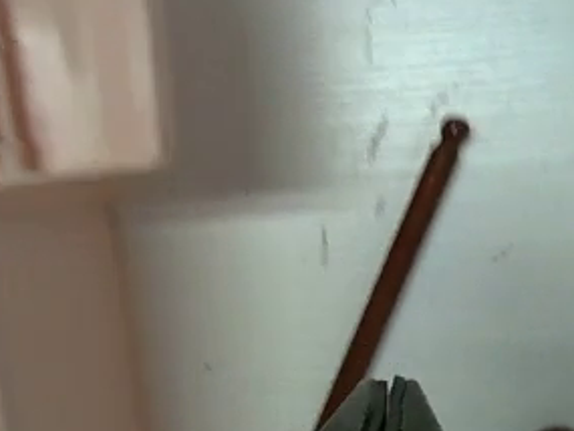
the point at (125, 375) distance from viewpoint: 30.8 centimetres
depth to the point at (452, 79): 27.7 centimetres
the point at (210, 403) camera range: 30.7 centimetres
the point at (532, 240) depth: 27.3 centimetres
